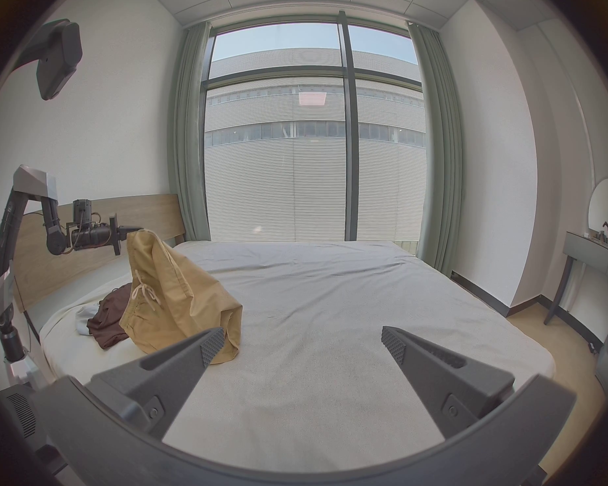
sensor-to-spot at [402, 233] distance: 1.51m.
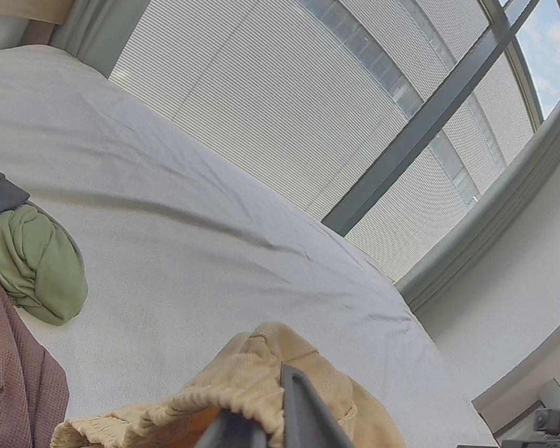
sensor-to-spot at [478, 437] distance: 0.62m.
